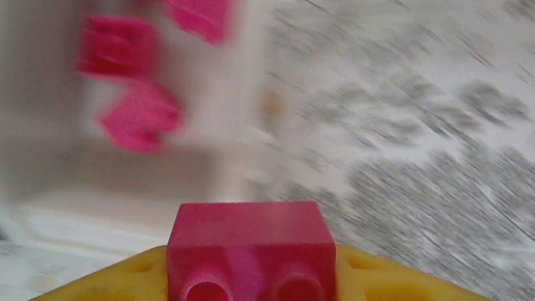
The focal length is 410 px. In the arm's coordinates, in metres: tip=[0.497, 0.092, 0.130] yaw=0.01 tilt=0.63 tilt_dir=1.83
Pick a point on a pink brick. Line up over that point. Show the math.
Pink brick: at (252, 279)
Where the gripper would land: (249, 267)
Error right in the image ≈ 0.004 m
Error up in the image ≈ 0.003 m
Image right, in the arm's axes = (cos(yaw), sin(yaw)) = (cos(0.01), sin(0.01)) = (1.000, 0.010)
Image up, in the arm's axes = (-sin(yaw), cos(yaw)) = (-0.010, 1.000)
Move = error right × image right + error up × image up = 0.004 × (1.000, 0.010) + 0.003 × (-0.010, 1.000) = (0.004, 0.003) m
Target = tip + move = (0.497, 0.092) + (0.004, 0.003) = (0.501, 0.095) m
Length of the move = √(0.004² + 0.003²) = 0.005 m
Lined up to begin with (within 0.02 m)? 0.005 < 0.02, so yes
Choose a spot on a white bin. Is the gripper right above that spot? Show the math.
White bin: at (24, 149)
Where the gripper would land: (249, 267)
Error right in the image ≈ -0.118 m
Error up in the image ≈ 0.036 m
Image right, in the arm's axes = (cos(yaw), sin(yaw)) = (cos(0.01), sin(0.01)) = (1.000, 0.010)
Image up, in the arm's axes = (-sin(yaw), cos(yaw)) = (-0.010, 1.000)
Move = error right × image right + error up × image up = -0.118 × (1.000, 0.010) + 0.036 × (-0.010, 1.000) = (-0.118, 0.035) m
Target = tip + move = (0.497, 0.092) + (-0.118, 0.035) = (0.379, 0.127) m
Length of the move = √((-0.118)² + 0.035²) = 0.123 m
Lined up (within 0.02 m)? 0.123 ≥ 0.02, so no
